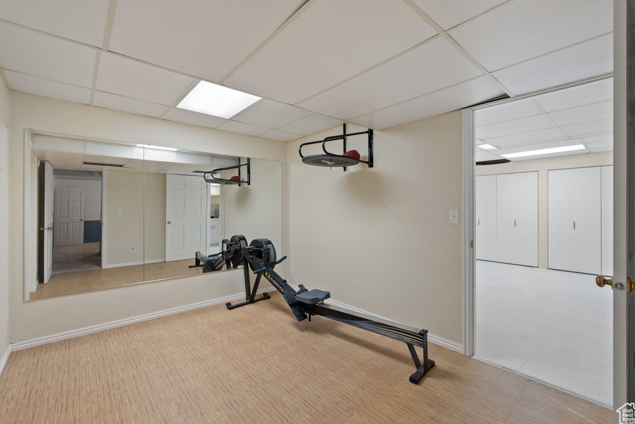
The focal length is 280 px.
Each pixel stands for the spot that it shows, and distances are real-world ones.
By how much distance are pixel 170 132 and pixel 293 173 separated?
1.77 metres

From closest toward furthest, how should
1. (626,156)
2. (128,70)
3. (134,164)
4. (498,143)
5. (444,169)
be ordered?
(626,156) < (128,70) < (444,169) < (134,164) < (498,143)

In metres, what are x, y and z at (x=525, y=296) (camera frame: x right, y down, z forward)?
(3.18, 1.29, 4.32)

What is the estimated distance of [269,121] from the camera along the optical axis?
11.0ft

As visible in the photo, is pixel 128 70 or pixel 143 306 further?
pixel 143 306

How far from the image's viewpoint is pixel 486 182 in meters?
7.04

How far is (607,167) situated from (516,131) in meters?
3.31

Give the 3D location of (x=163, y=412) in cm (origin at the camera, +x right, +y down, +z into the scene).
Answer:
(-100, 130, 183)

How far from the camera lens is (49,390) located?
6.61ft

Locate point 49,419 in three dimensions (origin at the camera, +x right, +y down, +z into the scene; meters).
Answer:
(-1.66, 1.29, 1.74)

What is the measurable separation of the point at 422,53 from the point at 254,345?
2.76 m

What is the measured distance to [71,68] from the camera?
207cm

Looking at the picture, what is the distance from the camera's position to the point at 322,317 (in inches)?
136

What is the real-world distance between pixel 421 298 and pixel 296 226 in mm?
2159

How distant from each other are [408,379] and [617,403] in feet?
4.28

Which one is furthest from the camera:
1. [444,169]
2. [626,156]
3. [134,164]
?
[134,164]

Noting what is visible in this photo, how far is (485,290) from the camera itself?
4.72 meters

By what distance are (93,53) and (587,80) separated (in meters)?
3.43

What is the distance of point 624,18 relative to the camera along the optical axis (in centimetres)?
110

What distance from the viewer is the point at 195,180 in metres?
3.69

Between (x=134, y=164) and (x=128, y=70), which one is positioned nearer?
(x=128, y=70)

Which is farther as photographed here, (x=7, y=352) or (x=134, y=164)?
(x=134, y=164)

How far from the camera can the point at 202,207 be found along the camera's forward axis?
12.3 ft
